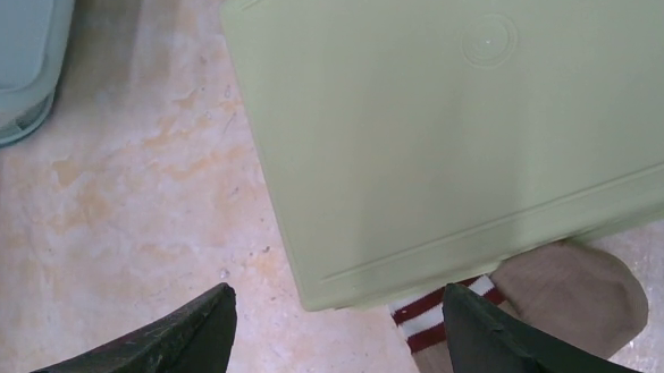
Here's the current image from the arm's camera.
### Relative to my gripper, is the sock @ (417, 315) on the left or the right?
I'm going with right.

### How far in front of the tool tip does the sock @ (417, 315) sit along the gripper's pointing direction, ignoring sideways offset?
6.7cm forward.

